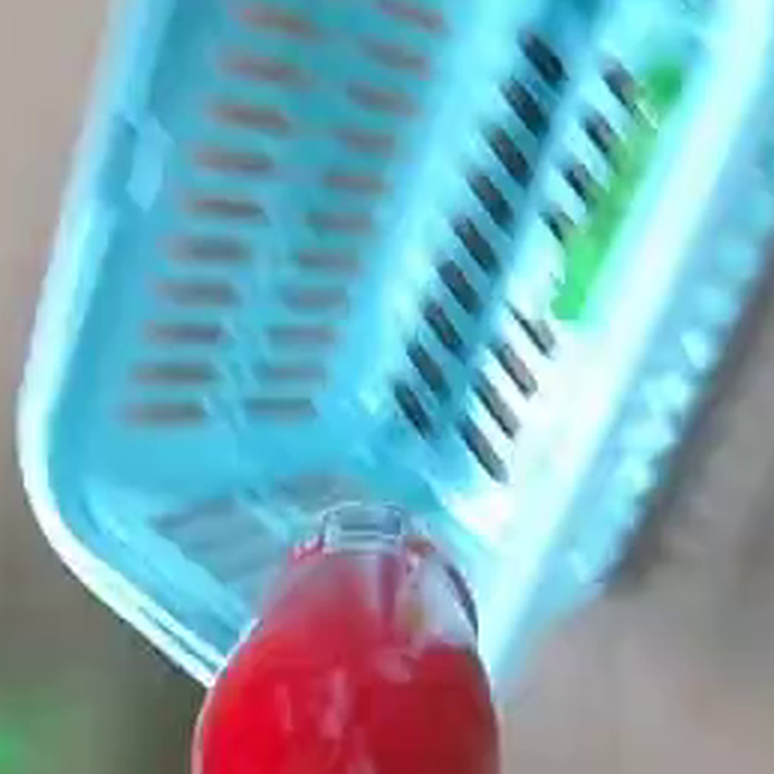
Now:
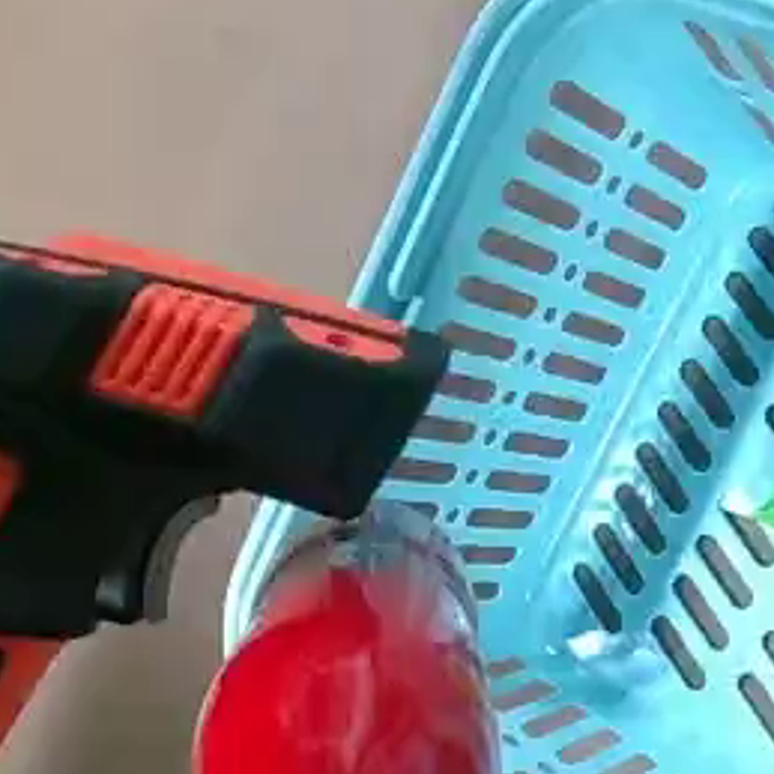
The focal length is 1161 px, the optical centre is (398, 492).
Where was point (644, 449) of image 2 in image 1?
[437, 257]
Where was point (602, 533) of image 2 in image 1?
[409, 344]
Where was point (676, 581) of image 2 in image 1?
[475, 379]
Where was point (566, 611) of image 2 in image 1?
[383, 418]
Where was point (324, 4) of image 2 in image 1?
out of view
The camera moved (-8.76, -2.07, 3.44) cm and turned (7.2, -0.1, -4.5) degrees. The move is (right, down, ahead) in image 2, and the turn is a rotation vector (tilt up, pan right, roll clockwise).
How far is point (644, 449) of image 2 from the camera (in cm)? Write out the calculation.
Match in image 1: (437, 257)
Lens distortion: small
Without the rotation = (437, 257) rotated by (-7.2, 0.1, 4.5) degrees = (451, 409)
Shift in x = 451 - 644 = -193 px
Pixels from centre = 451 - 398 = 53 px
Depth = (focal length * move right - pixels from centre * move ahead) / shift = (1161 * (-8.76) - 53 * 3.44) / (-193) = (-10170.36 - 182.32) / (-193) = -10352.68 / (-193) = 53.6 cm
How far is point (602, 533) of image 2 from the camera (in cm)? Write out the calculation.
Match in image 1: (409, 344)
Lens distortion: small
Without the rotation = (409, 344) rotated by (-7.2, 0.1, 4.5) degrees = (417, 492)
Shift in x = 417 - 602 = -185 px
Pixels from centre = 417 - 398 = 19 px
Depth = (focal length * move right - pixels from centre * move ahead) / shift = (1161 * (-8.76) - 19 * 3.44) / (-185) = (-10170.36 - 65.36) / (-185) = -10235.72 / (-185) = 55.3 cm
